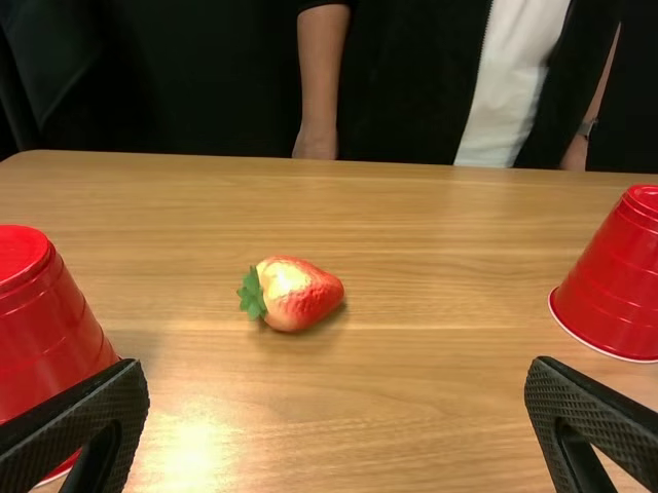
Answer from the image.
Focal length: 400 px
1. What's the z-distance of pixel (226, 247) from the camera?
40.2 cm
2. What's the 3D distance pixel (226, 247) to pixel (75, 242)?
14.6 cm
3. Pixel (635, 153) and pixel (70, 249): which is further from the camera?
pixel (635, 153)
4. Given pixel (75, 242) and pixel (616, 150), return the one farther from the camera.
pixel (616, 150)
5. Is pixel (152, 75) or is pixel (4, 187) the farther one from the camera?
pixel (152, 75)
